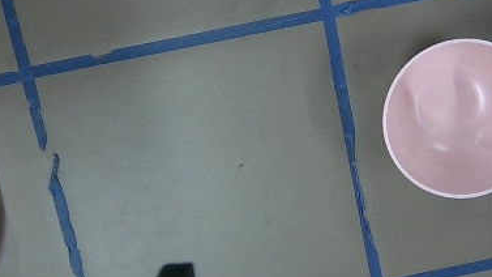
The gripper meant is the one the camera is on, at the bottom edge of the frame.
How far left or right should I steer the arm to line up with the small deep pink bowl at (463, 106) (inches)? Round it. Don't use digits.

four inches to the right

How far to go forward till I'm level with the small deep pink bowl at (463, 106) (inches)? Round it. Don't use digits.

thirteen inches

